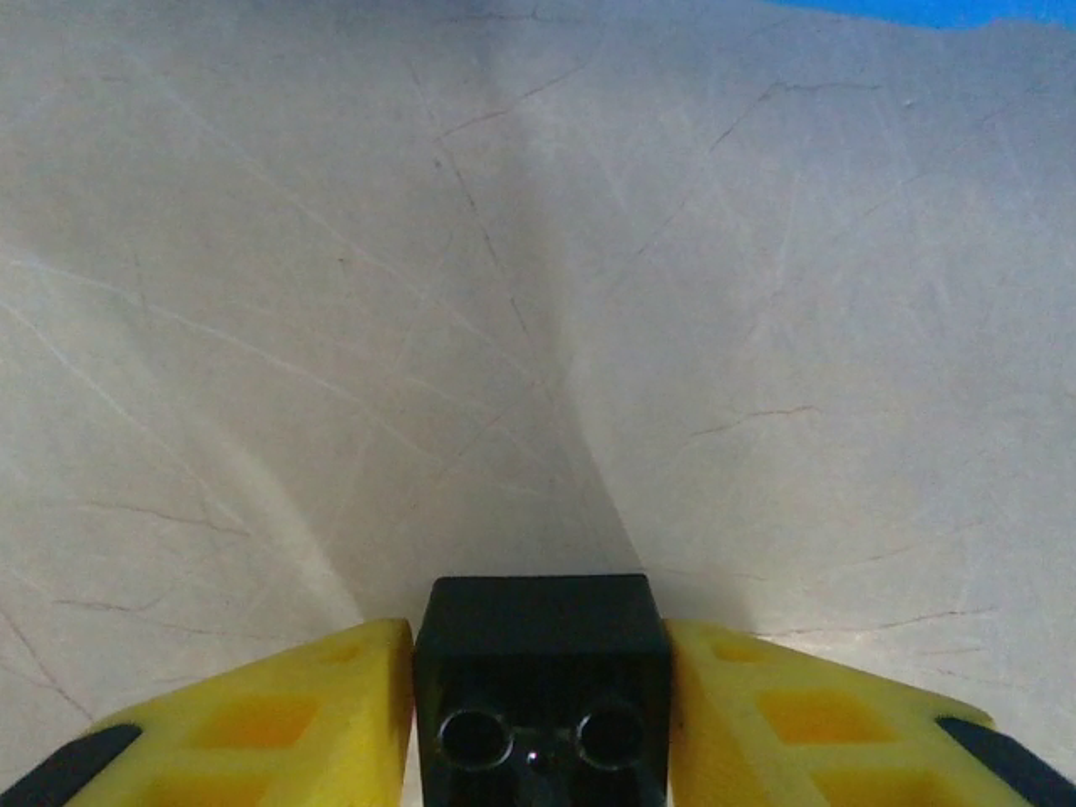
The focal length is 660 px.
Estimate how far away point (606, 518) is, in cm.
9.5
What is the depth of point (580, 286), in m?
0.09
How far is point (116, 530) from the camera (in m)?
0.10
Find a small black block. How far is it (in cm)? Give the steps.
Location: (543, 673)
Endpoints: (416, 690), (669, 690)
Size in pixels = 669 - 416 = 253 px
True size: about 3.1 cm
Distance from the camera = focal length * true size / size in pixels = 660 * 3.1 / 253 = 8.1 cm
